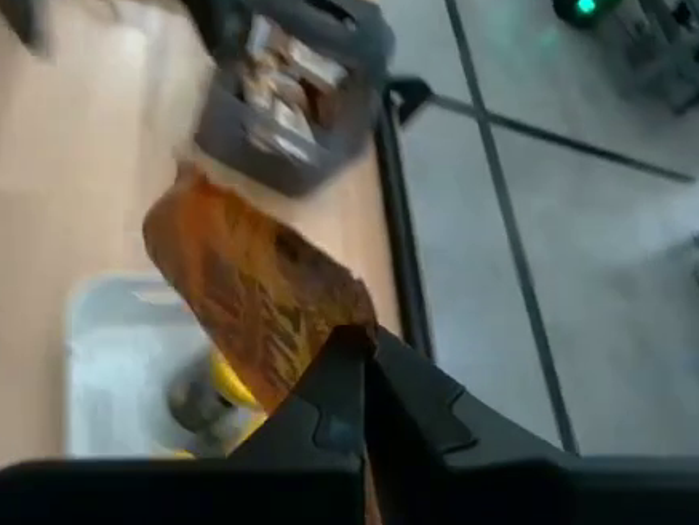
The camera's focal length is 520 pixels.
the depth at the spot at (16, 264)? 33 centimetres
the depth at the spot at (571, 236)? 234 centimetres
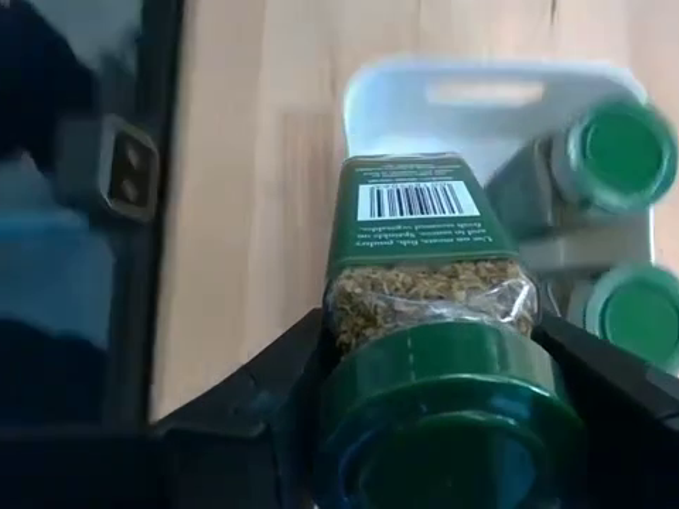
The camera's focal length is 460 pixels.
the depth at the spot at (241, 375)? 7 centimetres
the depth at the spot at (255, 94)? 29 centimetres
